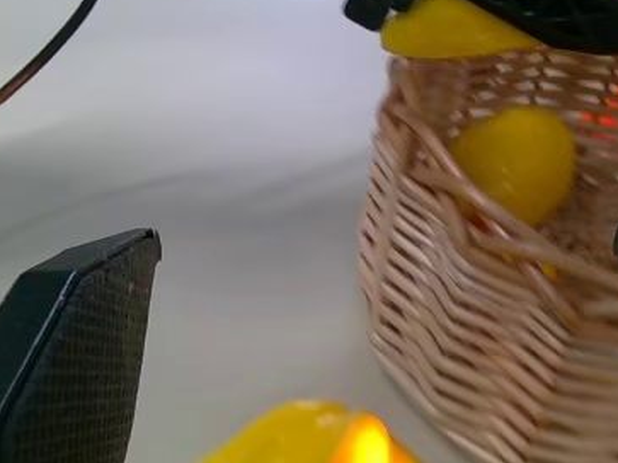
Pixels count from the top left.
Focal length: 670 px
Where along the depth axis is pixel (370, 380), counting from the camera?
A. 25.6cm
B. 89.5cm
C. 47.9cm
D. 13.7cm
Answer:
A
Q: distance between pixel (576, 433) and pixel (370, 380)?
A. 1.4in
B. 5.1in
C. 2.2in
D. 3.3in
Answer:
D
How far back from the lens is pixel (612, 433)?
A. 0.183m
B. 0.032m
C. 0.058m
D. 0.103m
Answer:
A
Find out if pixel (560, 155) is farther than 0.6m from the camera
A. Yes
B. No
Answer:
B
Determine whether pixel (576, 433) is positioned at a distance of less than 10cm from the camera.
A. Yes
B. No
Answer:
B
